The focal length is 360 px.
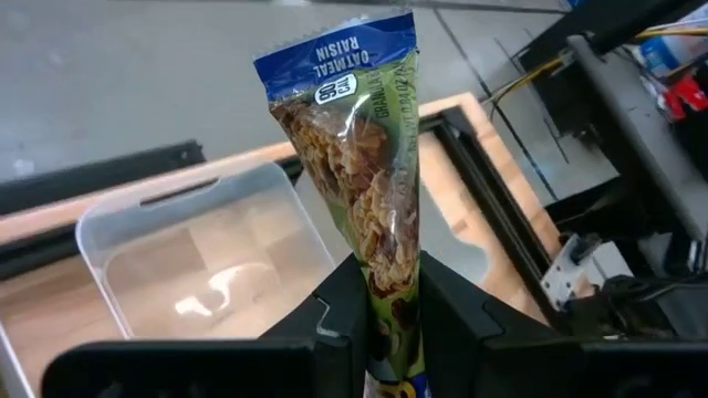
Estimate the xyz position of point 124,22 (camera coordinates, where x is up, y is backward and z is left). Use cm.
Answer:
(64.9, -128.0, 84.1)

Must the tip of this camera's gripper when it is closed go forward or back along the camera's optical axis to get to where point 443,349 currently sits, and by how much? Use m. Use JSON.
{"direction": "back", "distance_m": 0.036}

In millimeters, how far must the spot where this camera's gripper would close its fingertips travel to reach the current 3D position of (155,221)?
239

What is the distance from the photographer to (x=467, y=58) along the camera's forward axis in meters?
2.569

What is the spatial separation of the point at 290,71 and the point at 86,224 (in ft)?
0.603

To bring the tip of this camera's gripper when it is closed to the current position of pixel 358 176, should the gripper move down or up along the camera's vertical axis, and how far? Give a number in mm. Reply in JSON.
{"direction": "up", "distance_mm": 25}

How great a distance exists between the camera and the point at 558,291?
53.4 cm

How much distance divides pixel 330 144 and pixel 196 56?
5.047ft

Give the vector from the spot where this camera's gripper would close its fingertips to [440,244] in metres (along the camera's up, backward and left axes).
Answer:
(-0.030, -0.300, -0.086)

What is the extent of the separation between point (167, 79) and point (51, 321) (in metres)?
1.267

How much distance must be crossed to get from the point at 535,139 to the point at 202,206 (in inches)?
111.12

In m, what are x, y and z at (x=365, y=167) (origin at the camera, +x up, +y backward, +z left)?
(0.008, -0.083, -0.002)

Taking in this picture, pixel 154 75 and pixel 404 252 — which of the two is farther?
pixel 154 75

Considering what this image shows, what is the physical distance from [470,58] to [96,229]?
9.122ft

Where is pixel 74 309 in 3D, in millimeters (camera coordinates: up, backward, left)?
(-73, -242, 193)

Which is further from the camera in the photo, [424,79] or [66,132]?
[424,79]

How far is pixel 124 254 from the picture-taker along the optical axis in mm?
269

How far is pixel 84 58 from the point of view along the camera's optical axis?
1159 mm

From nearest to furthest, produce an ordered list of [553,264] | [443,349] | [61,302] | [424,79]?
1. [443,349]
2. [61,302]
3. [553,264]
4. [424,79]

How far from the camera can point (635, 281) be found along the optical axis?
455mm

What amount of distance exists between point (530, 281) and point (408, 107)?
0.529 meters

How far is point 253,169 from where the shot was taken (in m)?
0.330

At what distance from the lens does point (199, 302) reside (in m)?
0.286

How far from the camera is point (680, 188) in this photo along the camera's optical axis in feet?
2.223

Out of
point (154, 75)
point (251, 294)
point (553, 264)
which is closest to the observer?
point (251, 294)

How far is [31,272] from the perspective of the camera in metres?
0.237

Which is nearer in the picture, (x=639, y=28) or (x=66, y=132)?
(x=639, y=28)
